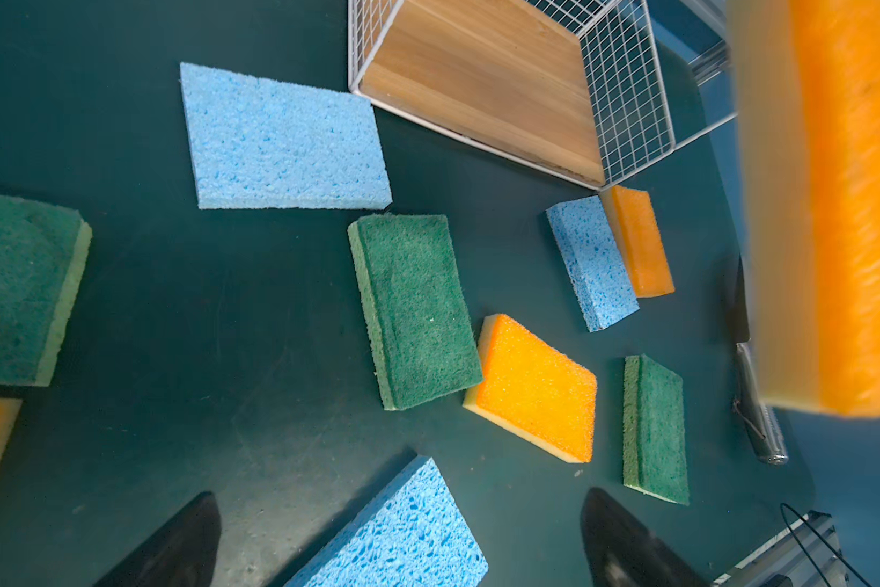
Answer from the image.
What distance separates the green sponge seen at <402, 247> from the camera (inches)? Leave out the unit.
Answer: 9.1
Say whether the orange sponge seen at <534, 395> is less than 4 inches from the pincer tips. Yes or no?
Answer: No
How far is it from the fingertips to the light blue sponge seen at <598, 274> (inches)? Leave out the unit.
Answer: 12.4
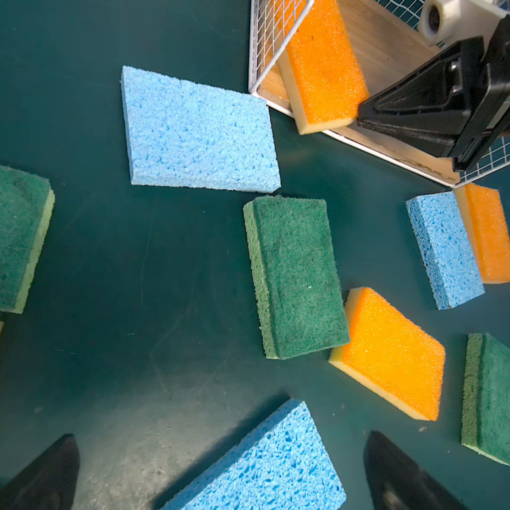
What distance separates the light blue sponge seen at <451, 268> from the camera (inches)? Leave out the unit.
Answer: 12.2
Say whether the orange sponge seen at <392, 356> is less than 4.5 inches from the pincer tips. Yes or no?
Answer: No
How far is it from the fingertips to the green sponge seen at <304, 324> (inches)? Leave out the unit.
Answer: 5.1
